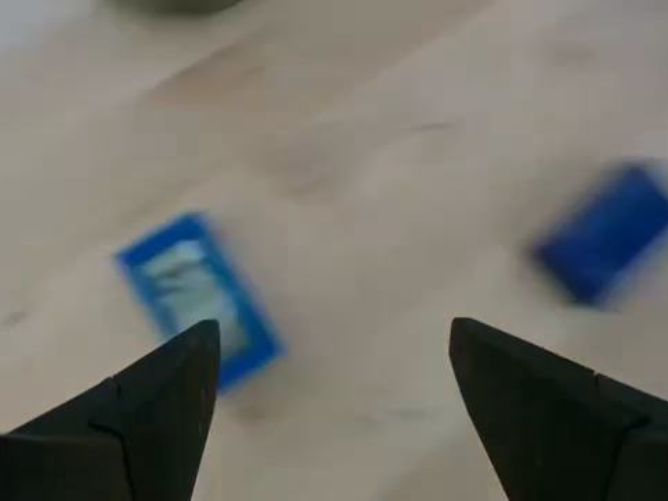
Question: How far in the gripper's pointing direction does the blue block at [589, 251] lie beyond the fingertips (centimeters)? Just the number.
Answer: 7.2

